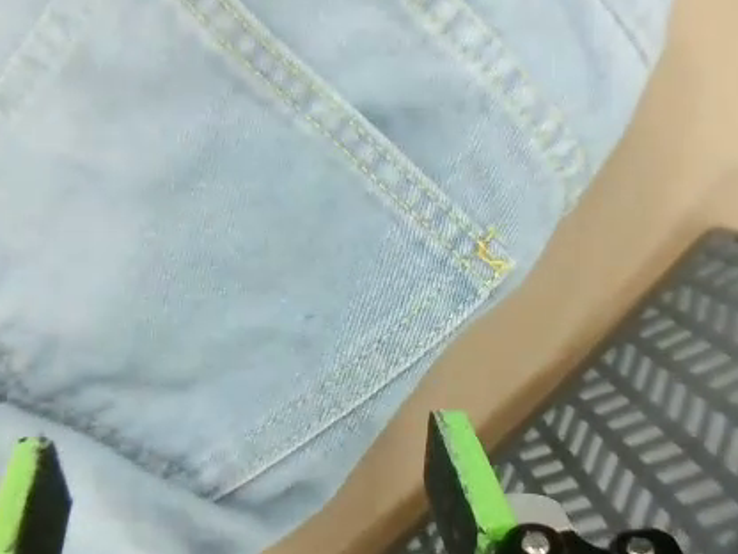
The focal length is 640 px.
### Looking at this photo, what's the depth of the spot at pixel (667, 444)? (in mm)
195mm.

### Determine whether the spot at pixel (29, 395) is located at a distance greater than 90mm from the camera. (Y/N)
Y.

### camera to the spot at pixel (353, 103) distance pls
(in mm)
145mm.

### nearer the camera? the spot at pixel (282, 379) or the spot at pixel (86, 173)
The spot at pixel (86, 173).

